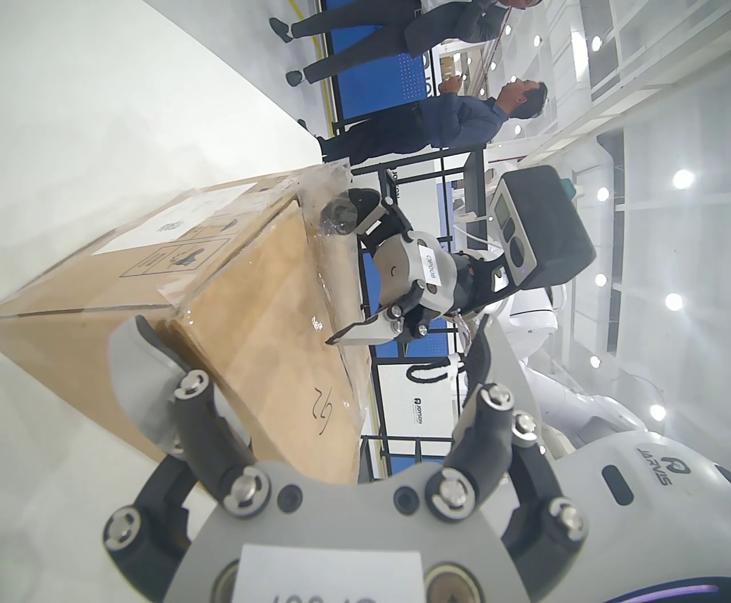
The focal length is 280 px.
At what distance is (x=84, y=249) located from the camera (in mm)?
201

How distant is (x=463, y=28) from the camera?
5.333 ft

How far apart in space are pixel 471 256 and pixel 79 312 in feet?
0.894

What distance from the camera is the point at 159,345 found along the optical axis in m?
0.084

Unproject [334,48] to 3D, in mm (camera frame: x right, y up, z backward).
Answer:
(-159, 2783, -2806)

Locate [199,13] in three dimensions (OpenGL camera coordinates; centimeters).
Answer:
(-70.5, 137.7, -115.7)

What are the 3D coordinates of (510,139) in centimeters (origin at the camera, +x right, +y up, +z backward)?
(309.4, 319.4, -504.9)

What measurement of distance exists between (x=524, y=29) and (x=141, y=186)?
20.611ft

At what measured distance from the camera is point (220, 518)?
0.057 metres

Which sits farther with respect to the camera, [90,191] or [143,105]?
[143,105]

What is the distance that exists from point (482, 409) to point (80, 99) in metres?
0.341

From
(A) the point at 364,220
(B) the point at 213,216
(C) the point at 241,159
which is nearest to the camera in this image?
(B) the point at 213,216

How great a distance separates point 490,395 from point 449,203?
323.2cm

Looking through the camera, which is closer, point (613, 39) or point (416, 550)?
point (416, 550)

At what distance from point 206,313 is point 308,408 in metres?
0.108

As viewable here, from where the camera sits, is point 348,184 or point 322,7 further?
point 322,7

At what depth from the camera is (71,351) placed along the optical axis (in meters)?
0.127

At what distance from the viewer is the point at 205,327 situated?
10.5 cm

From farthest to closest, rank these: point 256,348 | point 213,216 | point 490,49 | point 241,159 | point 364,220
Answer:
point 490,49, point 241,159, point 364,220, point 213,216, point 256,348

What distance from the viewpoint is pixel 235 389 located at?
0.392 feet

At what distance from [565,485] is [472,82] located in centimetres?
641.2

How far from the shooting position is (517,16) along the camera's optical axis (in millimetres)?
3834

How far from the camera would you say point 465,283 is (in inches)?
9.34
